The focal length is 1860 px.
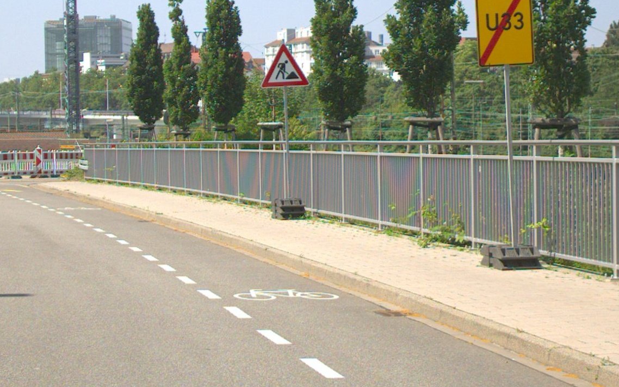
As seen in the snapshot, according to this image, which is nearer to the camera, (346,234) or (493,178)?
(493,178)

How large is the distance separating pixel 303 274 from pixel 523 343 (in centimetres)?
754

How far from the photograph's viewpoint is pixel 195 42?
2301 inches

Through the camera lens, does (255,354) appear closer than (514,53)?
Yes

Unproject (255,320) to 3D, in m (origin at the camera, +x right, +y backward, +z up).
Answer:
(-0.45, -15.73, -1.06)

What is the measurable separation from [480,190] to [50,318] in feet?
27.8

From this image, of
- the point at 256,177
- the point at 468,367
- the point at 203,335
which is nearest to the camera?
the point at 468,367

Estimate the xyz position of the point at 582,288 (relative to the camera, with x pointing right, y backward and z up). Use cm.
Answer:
(247, -1697, -85)

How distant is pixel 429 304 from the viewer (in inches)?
644

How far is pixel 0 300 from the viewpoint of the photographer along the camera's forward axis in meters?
17.4

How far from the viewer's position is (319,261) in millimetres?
21656

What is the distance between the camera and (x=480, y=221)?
22.9 m

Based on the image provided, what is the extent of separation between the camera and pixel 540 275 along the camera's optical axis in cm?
1849

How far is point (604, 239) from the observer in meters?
18.5

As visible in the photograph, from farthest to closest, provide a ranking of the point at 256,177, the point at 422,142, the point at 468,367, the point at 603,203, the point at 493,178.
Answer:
the point at 256,177, the point at 422,142, the point at 493,178, the point at 603,203, the point at 468,367

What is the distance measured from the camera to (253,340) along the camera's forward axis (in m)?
14.0

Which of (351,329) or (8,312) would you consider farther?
(8,312)

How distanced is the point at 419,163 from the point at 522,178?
4.80 m

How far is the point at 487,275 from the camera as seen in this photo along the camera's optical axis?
61.7 feet

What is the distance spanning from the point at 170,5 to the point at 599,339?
53.5m

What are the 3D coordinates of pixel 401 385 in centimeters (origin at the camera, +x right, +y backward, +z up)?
(57, -1153, -117)

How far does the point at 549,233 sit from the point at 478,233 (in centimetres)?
273

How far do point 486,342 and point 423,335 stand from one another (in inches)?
26.7
